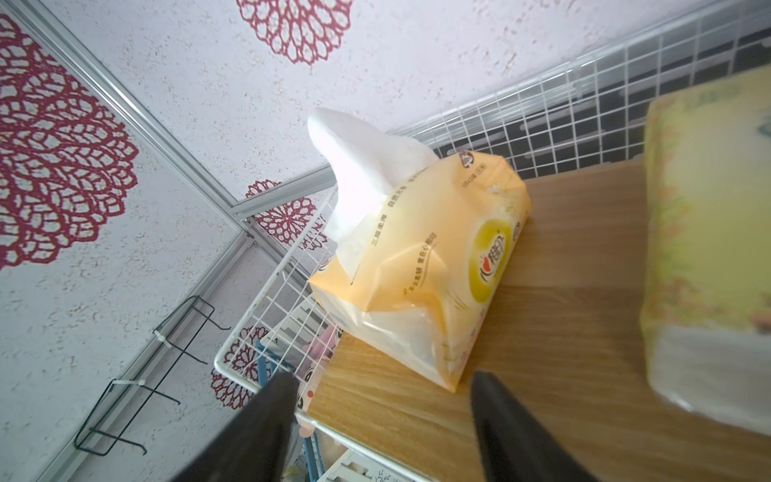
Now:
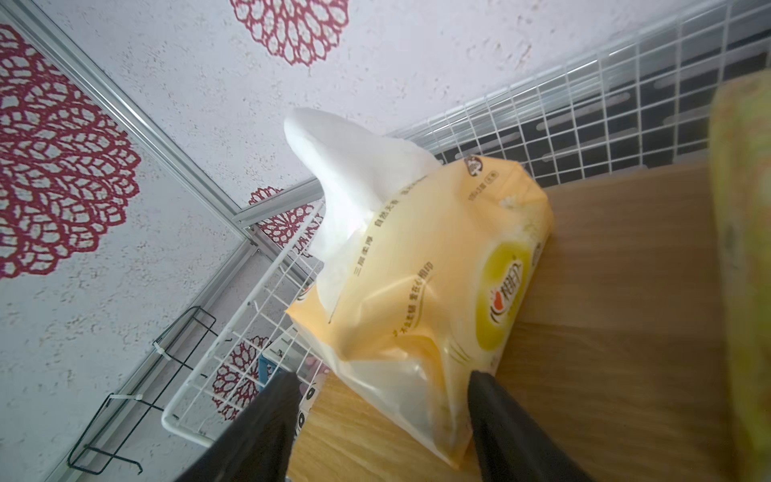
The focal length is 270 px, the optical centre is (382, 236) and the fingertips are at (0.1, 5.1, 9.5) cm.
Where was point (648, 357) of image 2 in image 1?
[597, 303]
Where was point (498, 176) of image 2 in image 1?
[486, 168]
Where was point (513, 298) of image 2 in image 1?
[498, 263]
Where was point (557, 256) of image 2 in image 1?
[533, 234]
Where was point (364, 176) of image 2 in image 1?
[377, 166]
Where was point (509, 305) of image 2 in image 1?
[495, 269]
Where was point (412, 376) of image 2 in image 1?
[419, 321]
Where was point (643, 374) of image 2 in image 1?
[593, 315]
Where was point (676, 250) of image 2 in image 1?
[623, 226]
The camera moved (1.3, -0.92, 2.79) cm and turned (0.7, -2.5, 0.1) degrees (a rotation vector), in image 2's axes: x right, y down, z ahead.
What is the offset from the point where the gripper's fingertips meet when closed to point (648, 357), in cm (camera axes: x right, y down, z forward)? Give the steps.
Match in image 1: (597, 303)
Lens distortion: small
Corrected for the turn = (597, 303) rotated by (-0.7, 2.5, -0.1) degrees = (618, 309)
Parallax in y = 309 − 357 = -48 px
Pixels from centre = 309 − 236 = 73 px
Depth = (focal length × move down − pixels from centre × move ahead) / parallax = (270 × (-0.92) − 73 × 2.79) / (-48) = (-248.4 − 203.67) / (-48) = -452.07 / (-48) = 9.4 cm
Right of the camera ≈ 9.3 cm
Down from the camera ≈ 4.0 cm
Offset = (right, down, depth) − fingertips = (9.3, 4.0, 9.4) − (0.1, 5.1, 9.5) = (9.2, -1.1, -0.1) cm
Between the fingers? no
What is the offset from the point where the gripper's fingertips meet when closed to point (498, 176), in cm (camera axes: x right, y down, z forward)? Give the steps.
Match in image 1: (486, 168)
Lens distortion: small
Corrected for the turn = (486, 168) rotated by (-0.7, 2.5, -0.1) degrees = (499, 170)
Parallax in y = 170 − 176 = -6 px, too small to triangulate
Estimated depth ≈ 12.9 cm
Right of the camera ≈ 5.6 cm
Down from the camera ≈ -2.7 cm
Offset = (right, down, depth) − fingertips = (5.6, -2.7, 12.9) − (0.1, 5.1, 9.5) = (5.5, -7.8, 3.4) cm
Between the fingers? no
